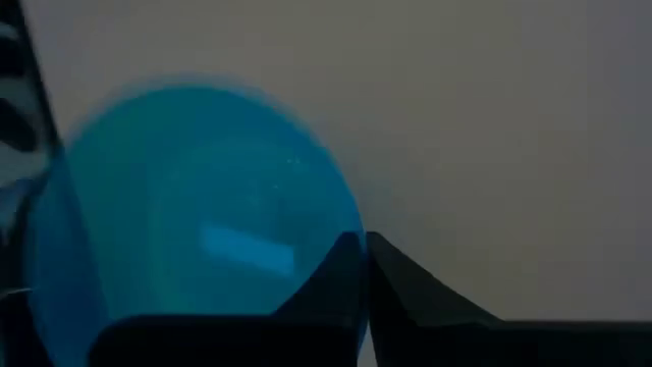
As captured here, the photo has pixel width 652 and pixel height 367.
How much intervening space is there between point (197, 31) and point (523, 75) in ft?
0.56

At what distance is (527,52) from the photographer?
0.13 meters

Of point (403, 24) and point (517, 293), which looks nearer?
point (517, 293)

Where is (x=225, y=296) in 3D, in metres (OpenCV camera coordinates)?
(-0.043, 0.047, 0.138)

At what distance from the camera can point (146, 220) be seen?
0.14 m

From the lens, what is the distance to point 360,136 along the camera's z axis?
0.15 meters

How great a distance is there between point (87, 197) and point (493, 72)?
0.585 ft

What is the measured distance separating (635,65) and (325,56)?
0.12 m

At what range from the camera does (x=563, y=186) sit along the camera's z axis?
127mm

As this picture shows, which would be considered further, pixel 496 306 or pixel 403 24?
pixel 403 24

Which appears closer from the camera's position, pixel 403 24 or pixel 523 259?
pixel 523 259

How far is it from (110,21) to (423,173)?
21.9cm

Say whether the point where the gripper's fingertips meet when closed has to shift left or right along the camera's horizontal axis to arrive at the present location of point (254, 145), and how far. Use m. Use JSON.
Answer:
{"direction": "left", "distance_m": 0.042}

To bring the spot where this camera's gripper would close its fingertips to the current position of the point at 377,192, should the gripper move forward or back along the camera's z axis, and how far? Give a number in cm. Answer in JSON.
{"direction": "forward", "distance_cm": 3.9}

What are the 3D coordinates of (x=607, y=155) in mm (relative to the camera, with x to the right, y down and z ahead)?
(105, -11, 123)

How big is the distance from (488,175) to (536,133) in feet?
0.08

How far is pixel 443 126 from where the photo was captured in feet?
0.47

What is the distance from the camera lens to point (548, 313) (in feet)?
0.41

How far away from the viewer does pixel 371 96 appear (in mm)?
153

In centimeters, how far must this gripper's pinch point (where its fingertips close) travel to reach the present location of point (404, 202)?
4.3

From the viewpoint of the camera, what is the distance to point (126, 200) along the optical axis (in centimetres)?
13.9

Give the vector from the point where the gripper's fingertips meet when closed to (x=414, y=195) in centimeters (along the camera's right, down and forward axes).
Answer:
(2.6, -1.4, 3.5)

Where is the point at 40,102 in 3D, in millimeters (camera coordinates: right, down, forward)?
(-193, -55, 218)

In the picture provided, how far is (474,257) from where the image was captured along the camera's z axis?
0.442ft

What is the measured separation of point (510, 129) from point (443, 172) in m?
0.03
